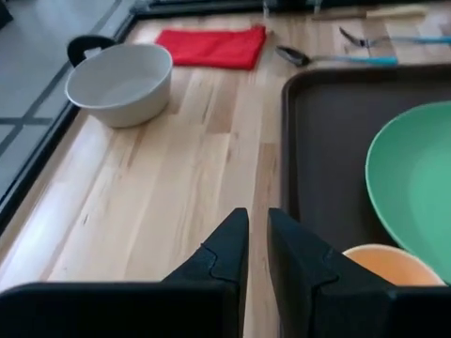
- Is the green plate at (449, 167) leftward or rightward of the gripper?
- right
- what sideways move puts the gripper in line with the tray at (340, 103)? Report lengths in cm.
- 15.4 cm to the right
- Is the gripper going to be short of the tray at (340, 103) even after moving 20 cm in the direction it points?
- yes
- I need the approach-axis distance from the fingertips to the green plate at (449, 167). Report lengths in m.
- 0.247 m
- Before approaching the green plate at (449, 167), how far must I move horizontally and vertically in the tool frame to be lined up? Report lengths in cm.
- 24.9 cm to the right, 6.4 cm down
